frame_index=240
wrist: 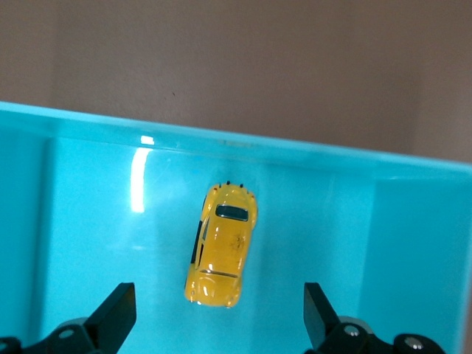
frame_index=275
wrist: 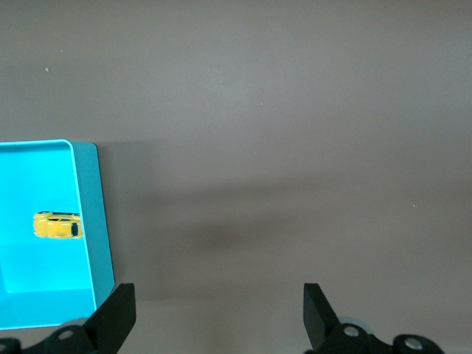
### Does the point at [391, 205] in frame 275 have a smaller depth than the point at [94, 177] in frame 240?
no

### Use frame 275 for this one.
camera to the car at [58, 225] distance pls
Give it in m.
about 0.532 m

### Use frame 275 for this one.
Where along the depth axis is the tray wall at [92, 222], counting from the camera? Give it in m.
about 0.505 m

